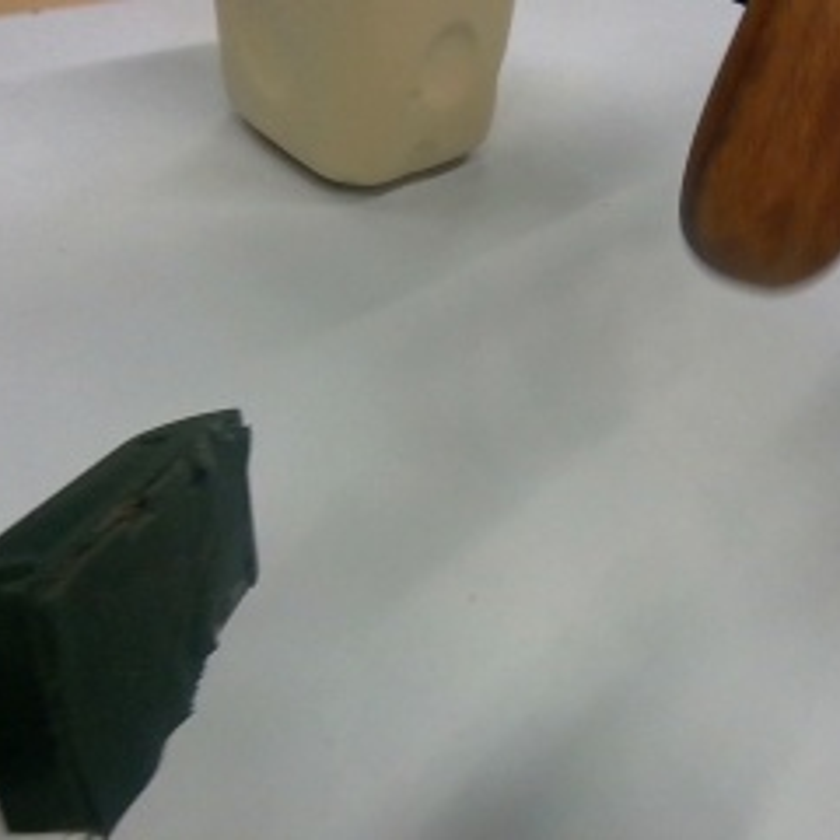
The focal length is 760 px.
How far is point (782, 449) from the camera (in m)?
0.236
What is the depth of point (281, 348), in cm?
22.2
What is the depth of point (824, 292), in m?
0.299
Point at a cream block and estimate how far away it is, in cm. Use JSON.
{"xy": [365, 78], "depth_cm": 24.1}
